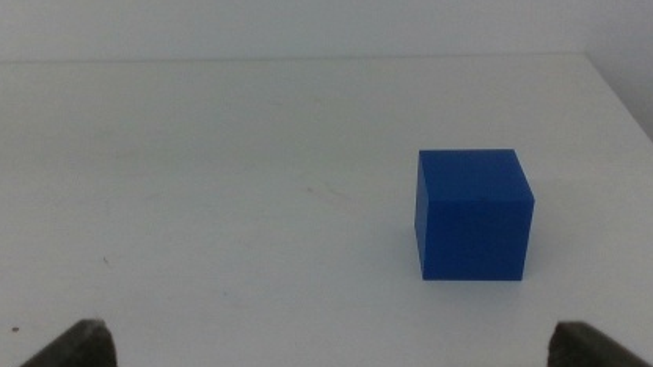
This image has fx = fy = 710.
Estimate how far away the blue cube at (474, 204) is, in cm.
38.2
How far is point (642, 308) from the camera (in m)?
0.35
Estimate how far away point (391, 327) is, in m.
0.35
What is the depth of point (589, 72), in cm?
59.5
